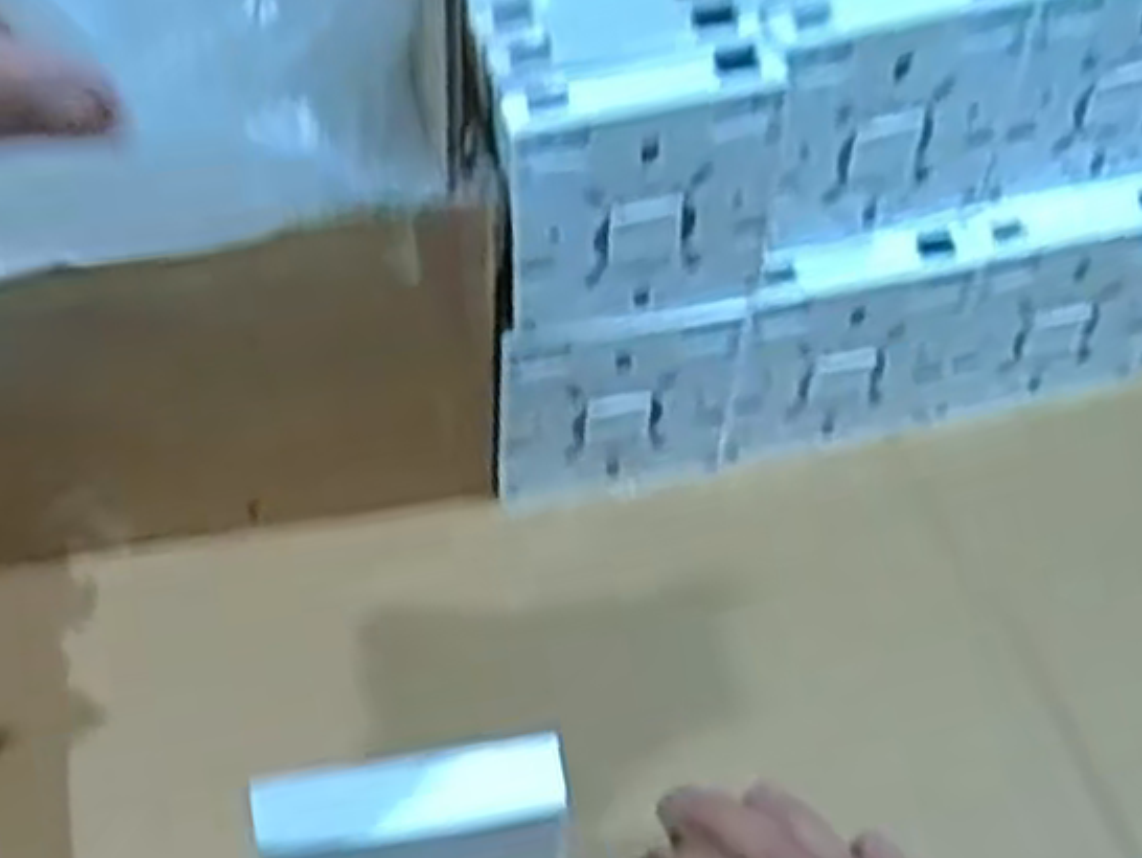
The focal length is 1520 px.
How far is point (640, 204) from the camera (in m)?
0.47
